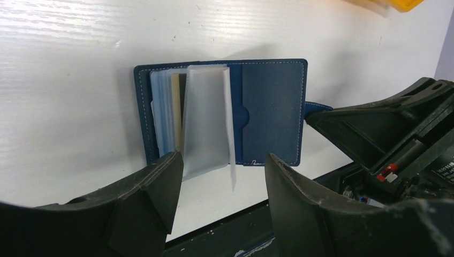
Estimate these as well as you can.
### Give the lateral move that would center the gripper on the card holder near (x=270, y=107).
Right by 4.0 centimeters

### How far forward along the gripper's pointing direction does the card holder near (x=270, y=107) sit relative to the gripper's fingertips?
6.7 centimeters

